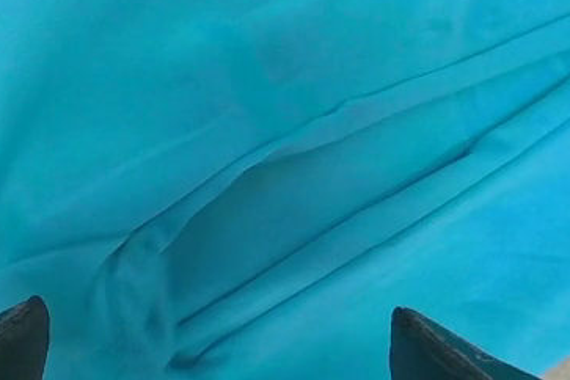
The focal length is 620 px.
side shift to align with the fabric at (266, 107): Right 1.3 cm.
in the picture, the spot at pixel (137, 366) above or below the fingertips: Below.
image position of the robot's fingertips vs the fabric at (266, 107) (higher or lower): Lower.
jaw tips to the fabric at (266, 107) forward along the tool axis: 8.6 cm.
